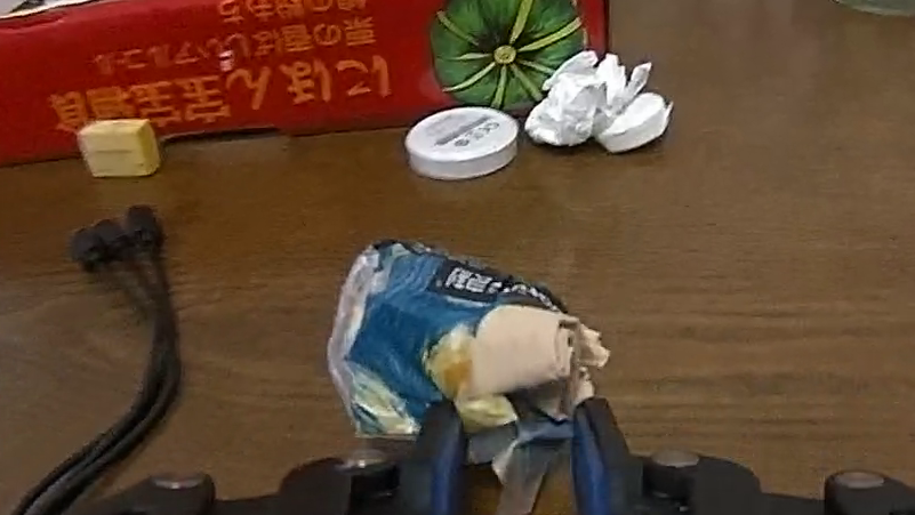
The red box at (x=242, y=72) sits, compared with the blue snack wrapper, to the left in the photo.
toward the white round lid, the camera-relative depth direction for the blue snack wrapper: farther
The side of the image the small yellow block at (x=122, y=149) must move toward to reach the blue snack wrapper is the right.
For the white round lid to get to the small yellow block at (x=122, y=149), it must be dragged across the image to the left.
Considering only the image's vertical axis, the way the blue snack wrapper lies from the white round lid is down.
